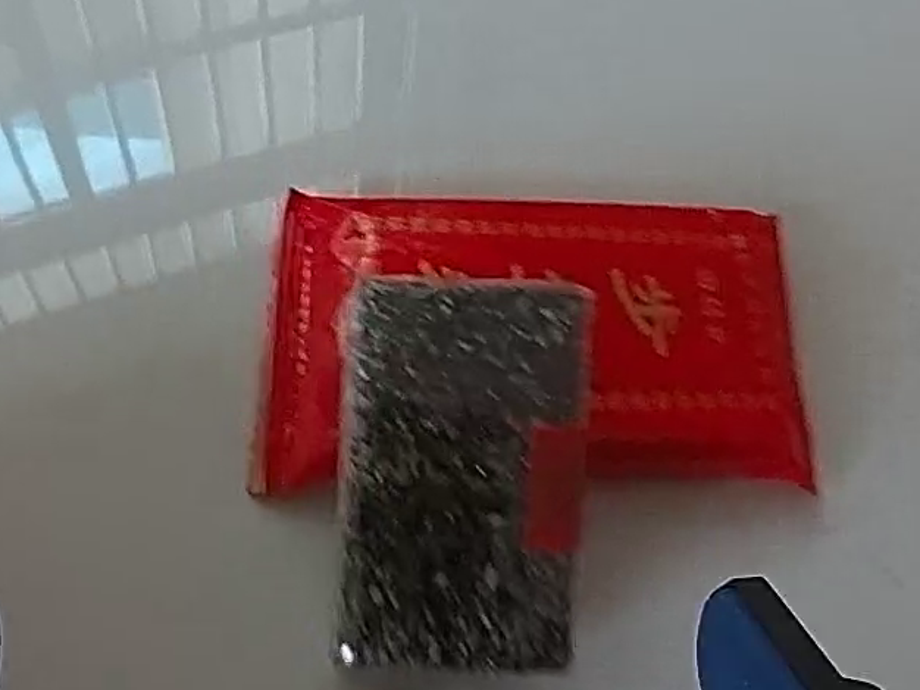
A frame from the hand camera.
If the photo is rotated 90 degrees clockwise, which ends up farther right: the flat red foil packet at (647, 345) or the speckled grey snack pack?
The flat red foil packet
In the camera image, which way should you not move to go from the speckled grey snack pack toward the flat red foil packet at (647, 345), left or right?
Left
If the camera photo were rotated 360 degrees, which side of the speckled grey snack pack would the flat red foil packet at (647, 345) appear on: right or left?
Right
For a loop over y counting up from 0 in top-left-origin pixel coordinates, which is reached first, the flat red foil packet at (647, 345) or the speckled grey snack pack?
The flat red foil packet
